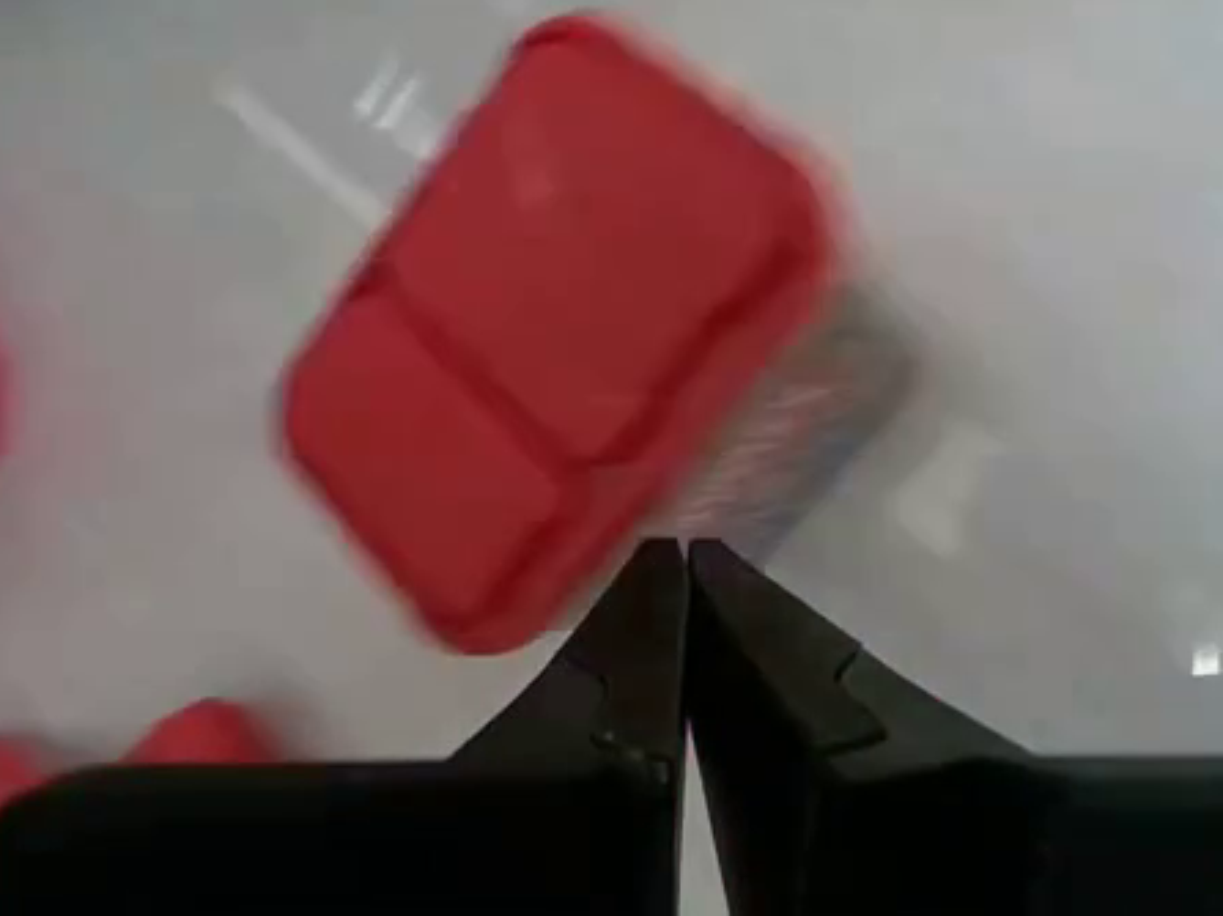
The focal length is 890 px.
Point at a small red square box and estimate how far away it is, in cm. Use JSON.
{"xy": [585, 286], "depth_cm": 8.7}
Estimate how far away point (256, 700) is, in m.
0.21
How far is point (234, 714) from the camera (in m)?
0.20
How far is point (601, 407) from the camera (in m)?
0.09
